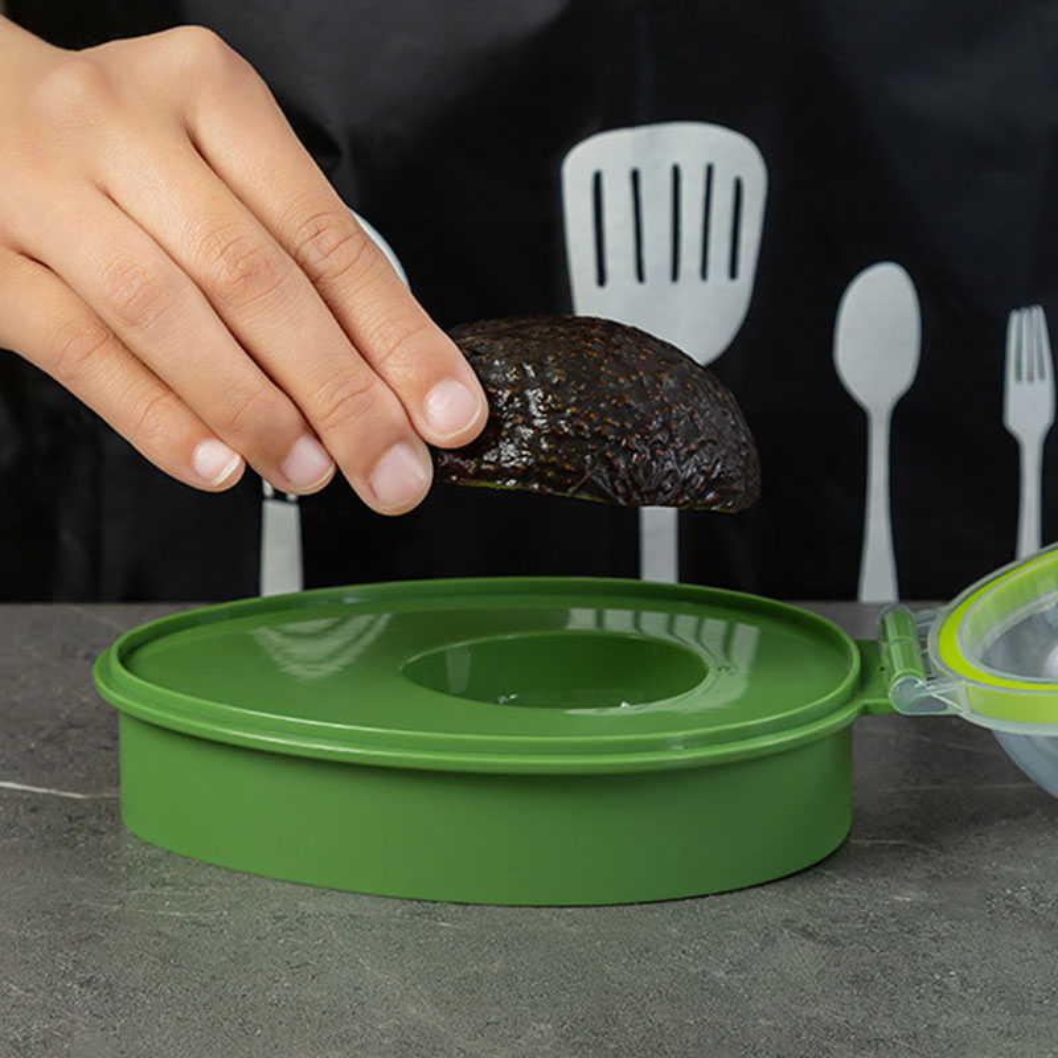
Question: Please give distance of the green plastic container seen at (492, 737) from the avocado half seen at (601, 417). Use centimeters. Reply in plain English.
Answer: 6.9 centimeters or so.

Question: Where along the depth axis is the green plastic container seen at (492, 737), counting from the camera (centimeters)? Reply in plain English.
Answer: The camera is 41.2 centimeters from the green plastic container seen at (492, 737).

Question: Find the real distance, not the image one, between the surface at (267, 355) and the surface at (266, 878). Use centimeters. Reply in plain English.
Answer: Close to 10.1 centimeters.

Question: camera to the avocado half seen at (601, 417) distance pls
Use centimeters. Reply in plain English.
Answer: 44.3 centimeters.

